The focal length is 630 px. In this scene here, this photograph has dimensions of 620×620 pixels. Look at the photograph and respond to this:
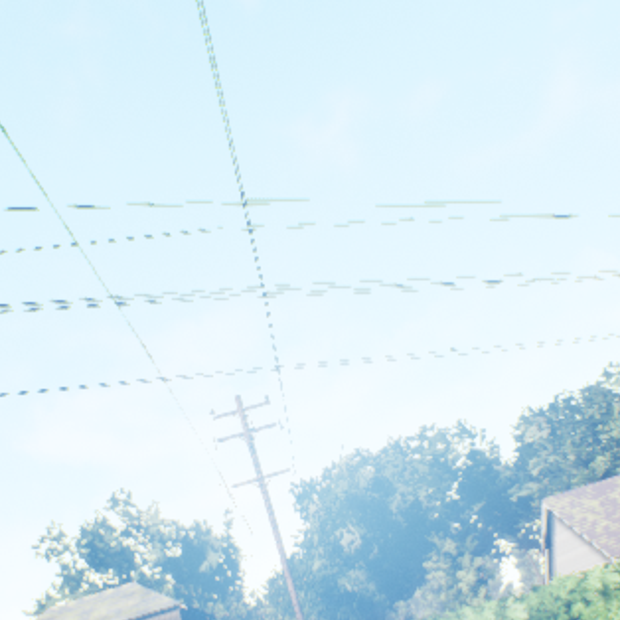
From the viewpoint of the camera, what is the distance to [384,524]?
6802cm

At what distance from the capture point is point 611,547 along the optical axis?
29.7 m

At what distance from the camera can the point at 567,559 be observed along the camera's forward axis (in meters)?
35.0

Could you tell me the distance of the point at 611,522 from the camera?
31864 mm

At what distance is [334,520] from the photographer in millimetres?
66264

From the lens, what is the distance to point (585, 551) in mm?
32625

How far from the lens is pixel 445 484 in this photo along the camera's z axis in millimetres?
76467

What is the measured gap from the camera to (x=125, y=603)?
31678 millimetres
